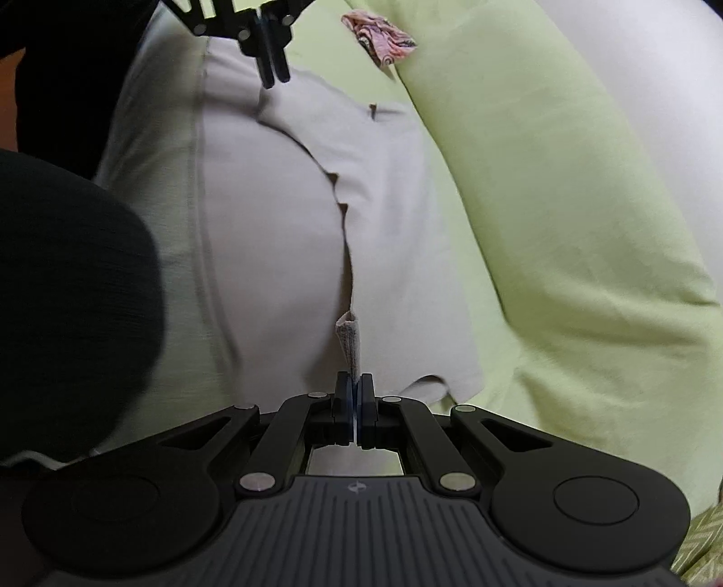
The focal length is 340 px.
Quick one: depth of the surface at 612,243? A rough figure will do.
18 inches
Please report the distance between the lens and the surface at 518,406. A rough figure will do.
18 inches
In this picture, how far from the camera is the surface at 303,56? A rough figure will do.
10 inches
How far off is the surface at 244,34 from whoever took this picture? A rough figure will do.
6 inches
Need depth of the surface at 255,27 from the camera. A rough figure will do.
6 inches
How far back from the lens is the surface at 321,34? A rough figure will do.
12 inches
